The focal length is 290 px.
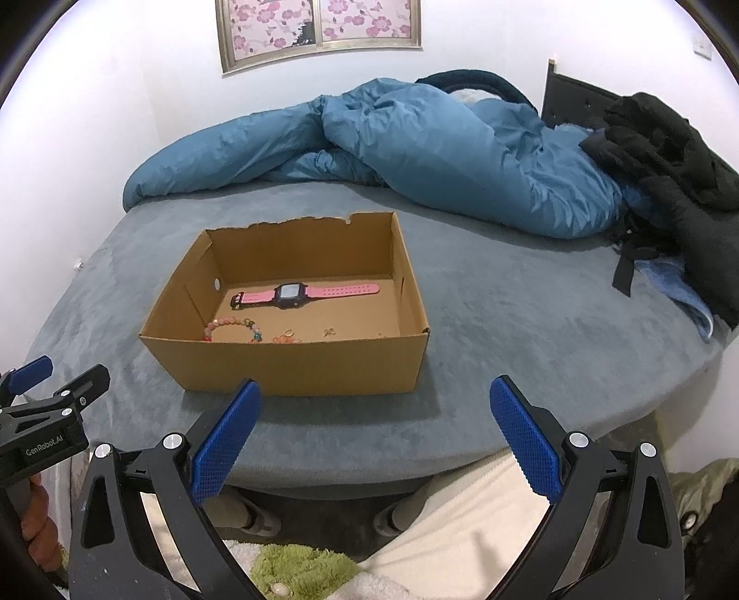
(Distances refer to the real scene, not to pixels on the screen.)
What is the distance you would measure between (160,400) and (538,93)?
1.952 meters

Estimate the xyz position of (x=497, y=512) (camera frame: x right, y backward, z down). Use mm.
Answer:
(114, -205, 204)

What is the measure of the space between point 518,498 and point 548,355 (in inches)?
7.77

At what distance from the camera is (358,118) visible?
0.525 meters

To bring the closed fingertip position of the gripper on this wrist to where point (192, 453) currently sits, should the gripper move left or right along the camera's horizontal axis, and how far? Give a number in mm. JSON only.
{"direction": "left", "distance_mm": 54}

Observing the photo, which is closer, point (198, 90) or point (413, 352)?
point (413, 352)

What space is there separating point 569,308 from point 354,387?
1.165ft

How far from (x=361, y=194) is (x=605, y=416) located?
682 millimetres

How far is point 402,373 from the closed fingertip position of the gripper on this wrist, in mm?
145

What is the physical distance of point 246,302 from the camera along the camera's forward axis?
1.313 ft

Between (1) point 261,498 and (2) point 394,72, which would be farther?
(2) point 394,72

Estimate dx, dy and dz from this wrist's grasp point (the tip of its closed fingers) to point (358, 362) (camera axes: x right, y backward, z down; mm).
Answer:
(-20, -119, 16)

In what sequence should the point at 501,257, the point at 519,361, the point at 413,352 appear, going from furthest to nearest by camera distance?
the point at 501,257
the point at 519,361
the point at 413,352

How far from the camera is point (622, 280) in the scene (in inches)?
16.59

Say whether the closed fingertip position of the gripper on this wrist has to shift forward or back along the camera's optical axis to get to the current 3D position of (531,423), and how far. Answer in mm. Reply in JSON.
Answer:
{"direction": "back", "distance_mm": 55}

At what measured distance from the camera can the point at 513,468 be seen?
0.237m

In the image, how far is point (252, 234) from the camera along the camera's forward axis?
38.7cm

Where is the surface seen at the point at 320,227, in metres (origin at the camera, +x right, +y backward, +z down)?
(-0.085, -0.390, -0.107)

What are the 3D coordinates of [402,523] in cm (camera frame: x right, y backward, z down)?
(4.6, -45.7, 45.3)

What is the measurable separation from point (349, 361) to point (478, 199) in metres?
0.405

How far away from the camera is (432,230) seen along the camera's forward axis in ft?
1.779

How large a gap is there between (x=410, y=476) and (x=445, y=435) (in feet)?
0.194

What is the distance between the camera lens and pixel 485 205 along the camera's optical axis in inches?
19.45

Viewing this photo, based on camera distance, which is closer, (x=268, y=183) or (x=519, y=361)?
(x=519, y=361)

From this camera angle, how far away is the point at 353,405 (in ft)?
0.981

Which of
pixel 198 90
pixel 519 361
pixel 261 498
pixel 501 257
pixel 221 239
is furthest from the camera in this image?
pixel 198 90

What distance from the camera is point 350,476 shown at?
0.250 meters
